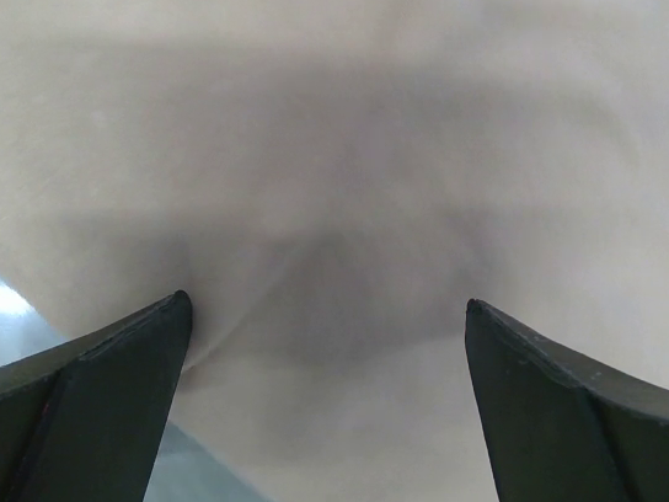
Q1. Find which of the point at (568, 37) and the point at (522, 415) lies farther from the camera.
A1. The point at (568, 37).

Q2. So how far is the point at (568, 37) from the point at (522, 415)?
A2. About 13.1 cm.

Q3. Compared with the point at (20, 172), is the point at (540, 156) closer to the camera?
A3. No.

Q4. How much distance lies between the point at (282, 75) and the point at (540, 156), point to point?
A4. About 9.7 cm.

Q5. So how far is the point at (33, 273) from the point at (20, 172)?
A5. About 2.9 cm.

